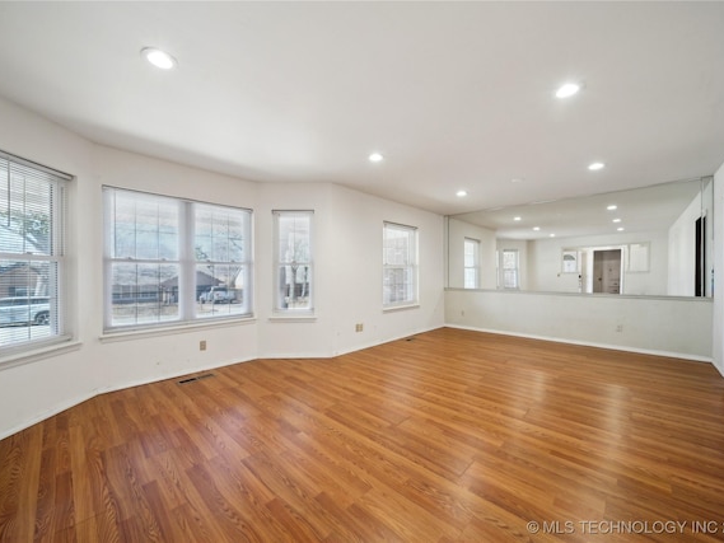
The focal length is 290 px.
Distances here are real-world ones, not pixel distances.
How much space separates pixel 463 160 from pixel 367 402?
9.43 ft

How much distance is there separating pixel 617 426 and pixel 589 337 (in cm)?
330

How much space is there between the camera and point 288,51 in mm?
1690

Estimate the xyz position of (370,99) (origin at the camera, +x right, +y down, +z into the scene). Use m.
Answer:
(0.06, -1.30, 2.18)

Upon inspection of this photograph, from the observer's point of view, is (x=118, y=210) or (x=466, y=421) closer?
(x=466, y=421)

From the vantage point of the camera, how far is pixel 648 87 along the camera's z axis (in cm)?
207

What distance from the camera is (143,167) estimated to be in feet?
10.4

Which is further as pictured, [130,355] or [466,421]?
[130,355]

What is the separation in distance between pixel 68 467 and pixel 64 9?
2.64 meters

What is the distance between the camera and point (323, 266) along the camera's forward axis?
4244 mm

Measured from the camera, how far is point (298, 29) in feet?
5.06

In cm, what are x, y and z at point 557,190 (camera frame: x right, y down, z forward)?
(308, -129, 467)

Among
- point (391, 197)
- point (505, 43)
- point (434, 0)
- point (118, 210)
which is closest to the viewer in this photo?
point (434, 0)

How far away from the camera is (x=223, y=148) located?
3.01m

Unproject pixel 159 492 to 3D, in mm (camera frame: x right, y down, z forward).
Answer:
(-1156, 1261, 1608)

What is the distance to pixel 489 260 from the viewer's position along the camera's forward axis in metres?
7.34

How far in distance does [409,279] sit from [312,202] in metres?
2.69

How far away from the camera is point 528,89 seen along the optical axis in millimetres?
2080

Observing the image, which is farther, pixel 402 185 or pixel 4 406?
pixel 402 185

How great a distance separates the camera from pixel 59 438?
2.11 m

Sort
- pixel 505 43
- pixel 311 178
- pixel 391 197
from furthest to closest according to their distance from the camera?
pixel 391 197, pixel 311 178, pixel 505 43

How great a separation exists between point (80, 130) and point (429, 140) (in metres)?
3.29

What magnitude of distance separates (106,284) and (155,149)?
1.54 metres
